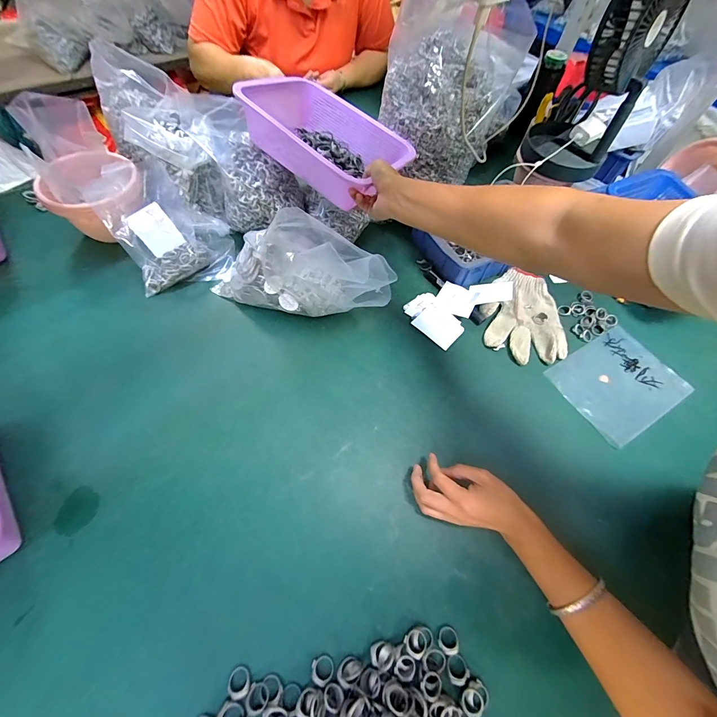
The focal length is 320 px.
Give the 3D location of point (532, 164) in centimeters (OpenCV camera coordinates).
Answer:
(35.0, -38.9, 64.6)

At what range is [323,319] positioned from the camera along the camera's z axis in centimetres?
55.1

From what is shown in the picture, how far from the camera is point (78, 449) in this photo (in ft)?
1.415

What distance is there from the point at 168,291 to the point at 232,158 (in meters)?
0.251

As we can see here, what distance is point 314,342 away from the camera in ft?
1.741

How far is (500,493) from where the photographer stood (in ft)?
1.261

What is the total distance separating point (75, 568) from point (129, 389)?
22.4 centimetres

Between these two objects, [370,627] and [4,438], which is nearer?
[370,627]

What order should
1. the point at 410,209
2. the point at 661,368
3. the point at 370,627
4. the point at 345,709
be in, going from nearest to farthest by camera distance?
the point at 345,709, the point at 370,627, the point at 410,209, the point at 661,368

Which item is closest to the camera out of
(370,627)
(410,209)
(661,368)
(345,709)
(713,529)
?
(713,529)

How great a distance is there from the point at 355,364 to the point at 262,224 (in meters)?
0.312

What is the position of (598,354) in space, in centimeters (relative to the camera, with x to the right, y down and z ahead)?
(41.7, -0.7, 55.9)

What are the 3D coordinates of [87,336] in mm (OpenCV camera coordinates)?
(-420, -35, 500)

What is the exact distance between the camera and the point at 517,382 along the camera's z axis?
518 mm

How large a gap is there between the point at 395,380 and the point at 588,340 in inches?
14.08

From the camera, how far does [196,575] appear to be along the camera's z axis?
377mm

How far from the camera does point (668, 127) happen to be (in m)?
0.705

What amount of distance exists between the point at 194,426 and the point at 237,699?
0.990 feet

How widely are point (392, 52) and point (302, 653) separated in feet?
2.888

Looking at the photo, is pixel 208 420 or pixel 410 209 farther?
pixel 208 420

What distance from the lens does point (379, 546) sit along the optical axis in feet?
1.306

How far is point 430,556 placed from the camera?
0.396m

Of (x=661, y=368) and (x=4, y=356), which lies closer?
(x=4, y=356)
